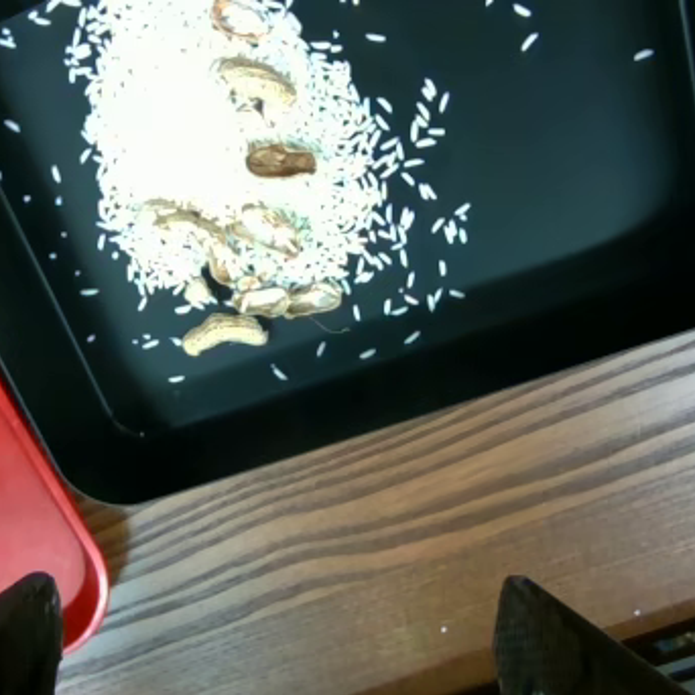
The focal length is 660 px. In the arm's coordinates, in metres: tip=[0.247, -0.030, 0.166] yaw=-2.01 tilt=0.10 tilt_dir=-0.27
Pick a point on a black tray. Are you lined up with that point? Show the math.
Black tray: at (633, 169)
Where the gripper would land: (286, 313)
Gap right in the image ≈ 0.123 m
Gap up in the image ≈ 0.055 m
Image right, in the arm's axes = (cos(yaw), sin(yaw)) = (cos(-2.01), sin(-2.01)) = (-0.425, -0.905)
Image up, in the arm's axes = (-sin(yaw), cos(yaw)) = (0.905, -0.425)
Move = gap right * image right + gap up * image up = 0.123 * (-0.425, -0.905) + 0.055 * (0.905, -0.425) = (-0.002, -0.135) m
Target = tip + move = (0.247, -0.030) + (-0.002, -0.135) = (0.245, -0.165) m
Length of the move = sqrt((-0.002)^2 + (-0.135)^2) = 0.135 m
Lined up (within 0.02 m)? 0.135 >= 0.02, so no
